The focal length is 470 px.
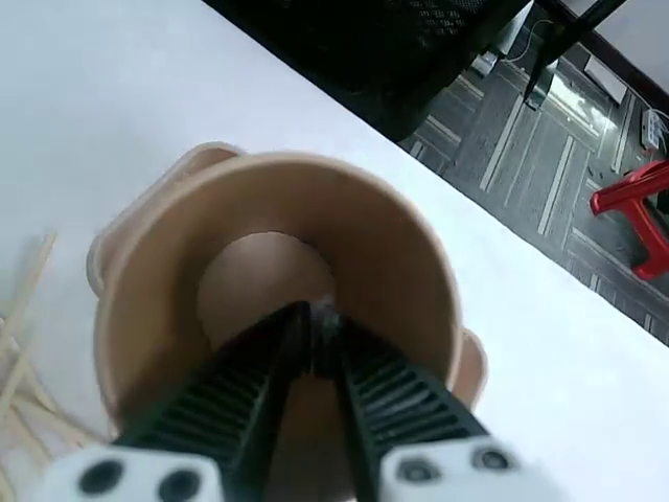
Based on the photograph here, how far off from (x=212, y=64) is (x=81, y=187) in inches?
5.71

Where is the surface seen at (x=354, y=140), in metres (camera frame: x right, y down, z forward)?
(0.022, -0.088, 0.403)

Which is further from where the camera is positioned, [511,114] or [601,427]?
[511,114]

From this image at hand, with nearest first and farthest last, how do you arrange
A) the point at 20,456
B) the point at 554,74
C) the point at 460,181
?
1. the point at 20,456
2. the point at 460,181
3. the point at 554,74

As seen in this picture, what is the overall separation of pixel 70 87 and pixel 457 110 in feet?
4.607

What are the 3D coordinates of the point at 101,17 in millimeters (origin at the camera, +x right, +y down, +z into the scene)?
(-175, -176, 368)

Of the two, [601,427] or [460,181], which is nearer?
[601,427]

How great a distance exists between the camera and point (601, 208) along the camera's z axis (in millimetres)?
1650

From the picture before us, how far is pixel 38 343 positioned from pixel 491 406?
0.315m

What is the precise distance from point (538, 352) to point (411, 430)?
0.350m

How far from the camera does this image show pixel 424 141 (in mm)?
1468

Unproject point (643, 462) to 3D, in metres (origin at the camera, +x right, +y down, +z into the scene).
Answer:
(0.264, 0.183, 0.396)

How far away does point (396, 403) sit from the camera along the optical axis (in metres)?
0.095

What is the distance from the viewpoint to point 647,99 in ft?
6.639

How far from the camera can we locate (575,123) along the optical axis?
1783mm

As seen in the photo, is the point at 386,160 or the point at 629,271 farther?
the point at 629,271

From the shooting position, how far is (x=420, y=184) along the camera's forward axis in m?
0.411

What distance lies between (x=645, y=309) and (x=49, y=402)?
1787mm

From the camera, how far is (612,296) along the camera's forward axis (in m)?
1.550

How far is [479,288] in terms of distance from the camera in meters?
0.395

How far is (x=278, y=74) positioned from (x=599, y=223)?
157.1 cm

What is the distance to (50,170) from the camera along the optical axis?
0.318 meters

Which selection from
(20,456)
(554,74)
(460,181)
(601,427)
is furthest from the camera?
(554,74)
